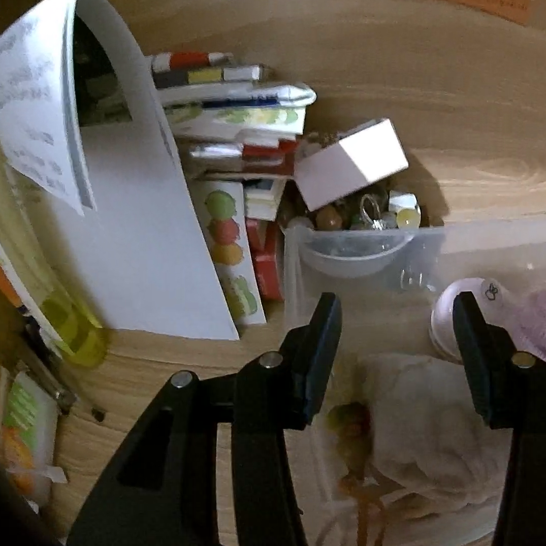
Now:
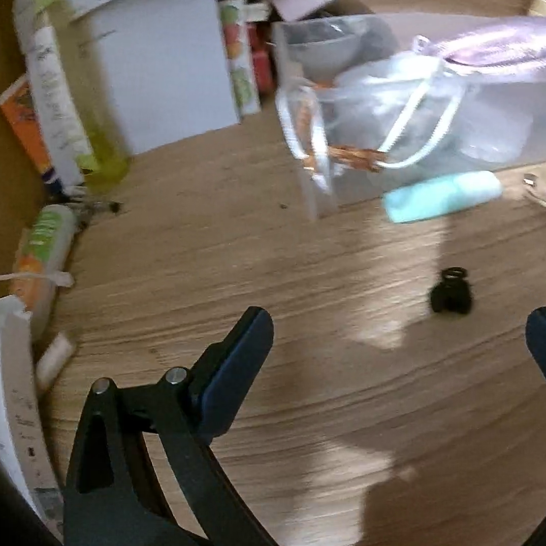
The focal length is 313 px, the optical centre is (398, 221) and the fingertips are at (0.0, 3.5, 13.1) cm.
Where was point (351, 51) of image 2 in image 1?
[388, 262]
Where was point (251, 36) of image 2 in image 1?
[251, 235]
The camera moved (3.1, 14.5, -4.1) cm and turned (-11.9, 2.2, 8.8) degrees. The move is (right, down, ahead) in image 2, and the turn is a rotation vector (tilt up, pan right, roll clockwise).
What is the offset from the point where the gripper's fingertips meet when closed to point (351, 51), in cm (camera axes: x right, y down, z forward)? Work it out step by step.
Match in image 1: (388, 262)
Lens distortion: too large to triangulate
Estimated depth ≈ 25.6 cm
Right of the camera ≈ -4.4 cm
Down from the camera ≈ -15.8 cm
From the fingertips = (right, down, depth) - fingertips = (-4.4, -15.8, 25.6) - (0.0, 3.5, 13.1) = (-4.4, -19.3, 12.5) cm
Is that point where the fingertips would close? no
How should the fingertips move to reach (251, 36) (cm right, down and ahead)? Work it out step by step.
Match in image 1: (251, 235)
Lens distortion: too large to triangulate
Estimated depth ≈ 21.0 cm
Right of the camera ≈ -12.6 cm
Down from the camera ≈ -15.8 cm
From the fingertips = (right, down, depth) - fingertips = (-12.6, -15.8, 21.0) - (0.0, 3.5, 13.1) = (-12.6, -19.3, 7.9) cm
Is that point where the fingertips would close? no
